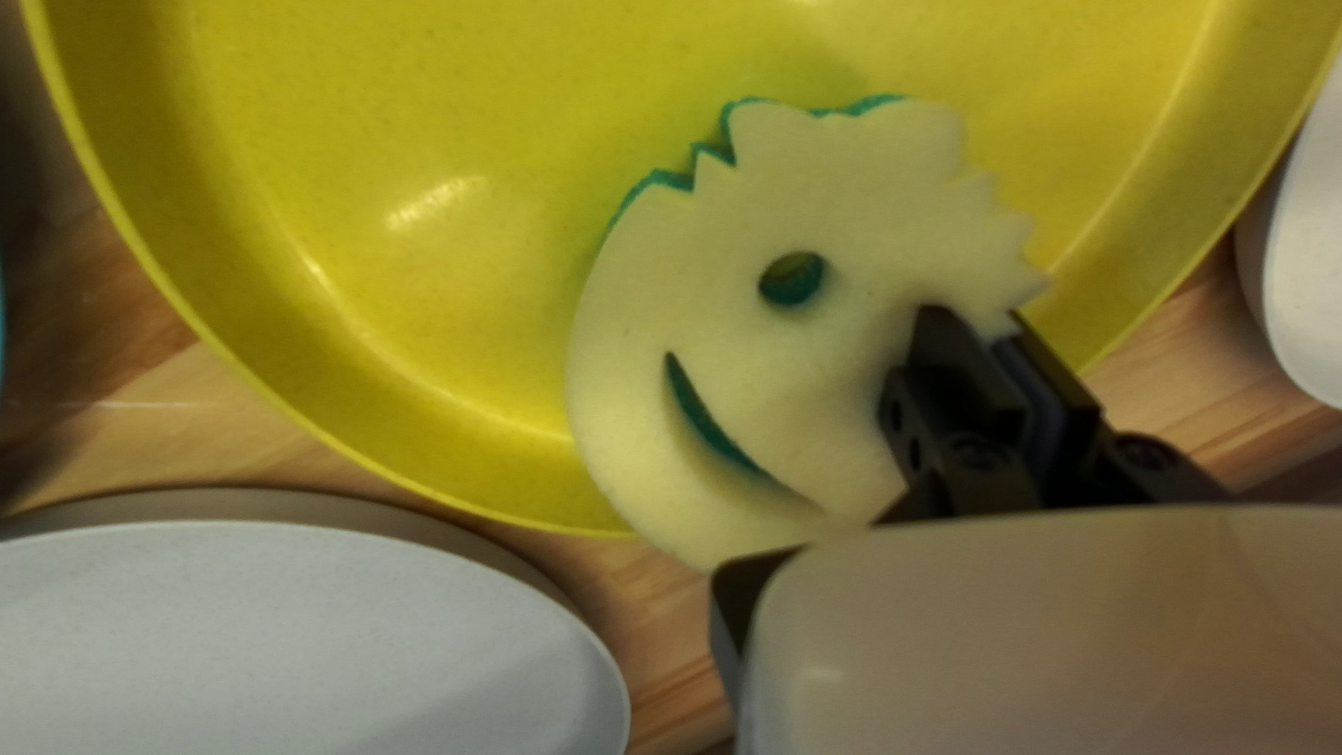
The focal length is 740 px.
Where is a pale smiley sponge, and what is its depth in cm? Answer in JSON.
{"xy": [738, 247], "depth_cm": 14.4}
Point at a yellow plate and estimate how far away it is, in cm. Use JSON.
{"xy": [365, 161], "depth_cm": 15.3}
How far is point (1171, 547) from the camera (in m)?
0.075
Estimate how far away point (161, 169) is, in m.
0.135
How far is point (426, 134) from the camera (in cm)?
15.2
